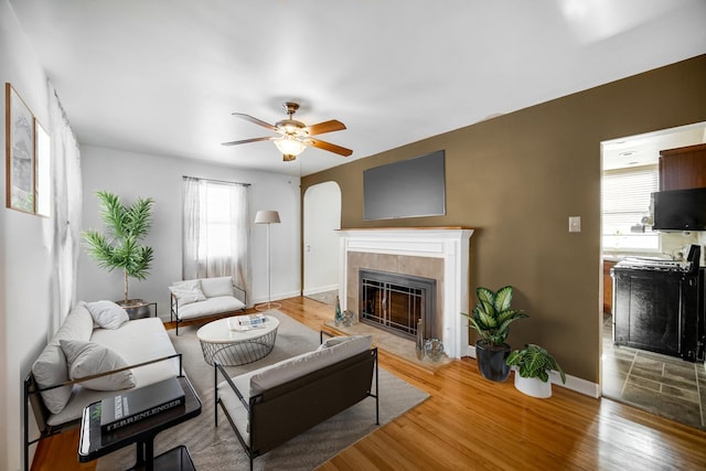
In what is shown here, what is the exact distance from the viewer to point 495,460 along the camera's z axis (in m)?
1.72

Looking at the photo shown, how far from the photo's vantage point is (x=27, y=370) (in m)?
1.67

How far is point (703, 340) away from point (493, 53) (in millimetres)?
3791

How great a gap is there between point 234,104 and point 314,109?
765mm

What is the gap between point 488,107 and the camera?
8.92 ft

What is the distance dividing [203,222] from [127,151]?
1.45m

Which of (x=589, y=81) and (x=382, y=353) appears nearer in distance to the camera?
(x=589, y=81)

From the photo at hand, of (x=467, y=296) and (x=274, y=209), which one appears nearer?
(x=467, y=296)

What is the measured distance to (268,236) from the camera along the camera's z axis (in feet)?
18.3

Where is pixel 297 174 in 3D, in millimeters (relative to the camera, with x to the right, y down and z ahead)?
(-1198, -1305, 5836)

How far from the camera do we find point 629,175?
4812 millimetres

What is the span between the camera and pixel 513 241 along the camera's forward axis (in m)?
2.84

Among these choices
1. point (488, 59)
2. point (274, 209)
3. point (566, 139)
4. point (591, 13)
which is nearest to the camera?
point (591, 13)

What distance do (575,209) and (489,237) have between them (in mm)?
802

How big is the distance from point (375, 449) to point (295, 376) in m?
0.79

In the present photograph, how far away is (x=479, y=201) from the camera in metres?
3.12

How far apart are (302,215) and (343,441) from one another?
4716 mm

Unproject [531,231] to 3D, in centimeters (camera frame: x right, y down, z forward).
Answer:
(178, -4, 272)

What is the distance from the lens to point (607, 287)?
4.48 metres

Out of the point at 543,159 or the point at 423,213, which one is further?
the point at 423,213

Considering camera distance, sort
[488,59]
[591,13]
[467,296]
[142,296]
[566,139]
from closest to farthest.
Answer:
[591,13], [488,59], [566,139], [467,296], [142,296]

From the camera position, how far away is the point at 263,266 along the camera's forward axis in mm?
5527

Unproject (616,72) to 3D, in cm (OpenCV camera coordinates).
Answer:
(206, -128, 212)
